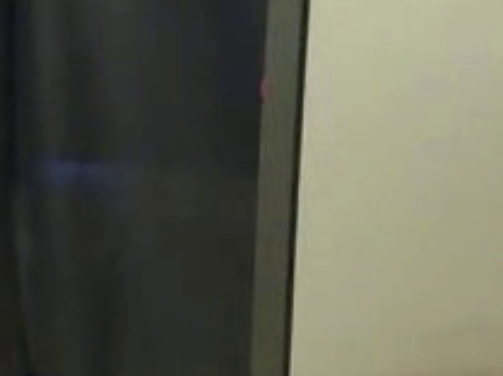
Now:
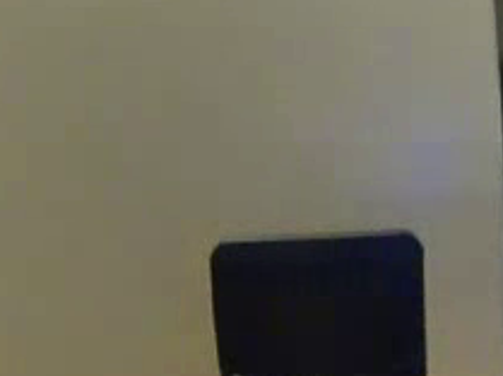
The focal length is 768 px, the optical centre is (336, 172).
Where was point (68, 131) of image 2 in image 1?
out of view
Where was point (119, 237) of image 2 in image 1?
out of view
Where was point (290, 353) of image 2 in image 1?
out of view
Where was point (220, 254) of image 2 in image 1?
out of view
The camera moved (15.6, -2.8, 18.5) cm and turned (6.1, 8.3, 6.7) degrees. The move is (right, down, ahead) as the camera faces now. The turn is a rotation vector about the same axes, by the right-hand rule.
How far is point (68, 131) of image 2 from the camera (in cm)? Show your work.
Match in image 1: out of view, so can't triangulate
Depth ≈ 13.9 cm
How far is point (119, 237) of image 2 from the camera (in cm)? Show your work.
Match in image 1: out of view, so can't triangulate
Depth ≈ 13.9 cm
